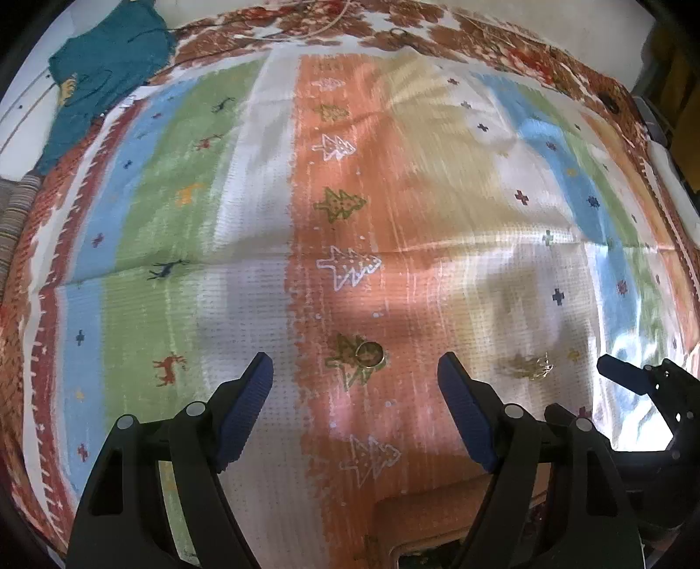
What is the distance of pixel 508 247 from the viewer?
20.1 centimetres

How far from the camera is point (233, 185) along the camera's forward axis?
0.213 meters

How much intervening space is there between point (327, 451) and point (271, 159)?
0.809 feet

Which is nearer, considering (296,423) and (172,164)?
(296,423)

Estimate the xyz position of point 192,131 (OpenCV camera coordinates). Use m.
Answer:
(-0.197, -0.190, 0.242)

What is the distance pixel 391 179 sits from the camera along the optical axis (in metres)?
0.226

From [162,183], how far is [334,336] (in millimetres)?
238

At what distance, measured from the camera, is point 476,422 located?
2.94 inches

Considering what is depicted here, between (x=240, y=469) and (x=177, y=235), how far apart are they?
190mm

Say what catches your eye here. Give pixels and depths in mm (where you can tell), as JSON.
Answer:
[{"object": "teal garment", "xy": [104, 65]}, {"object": "striped cloth", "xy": [245, 244], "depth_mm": 191}, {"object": "gold ring", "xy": [369, 353]}]

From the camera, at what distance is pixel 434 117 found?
26.7cm

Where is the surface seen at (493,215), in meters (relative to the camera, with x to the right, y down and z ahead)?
(0.125, -0.066, 0.213)

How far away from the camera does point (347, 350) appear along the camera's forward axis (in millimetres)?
175

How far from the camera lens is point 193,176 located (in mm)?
215

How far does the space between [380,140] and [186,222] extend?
0.203 meters

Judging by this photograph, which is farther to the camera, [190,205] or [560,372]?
[190,205]

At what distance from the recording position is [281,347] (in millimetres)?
168

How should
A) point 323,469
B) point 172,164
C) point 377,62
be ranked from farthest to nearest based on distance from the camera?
point 377,62 > point 172,164 > point 323,469
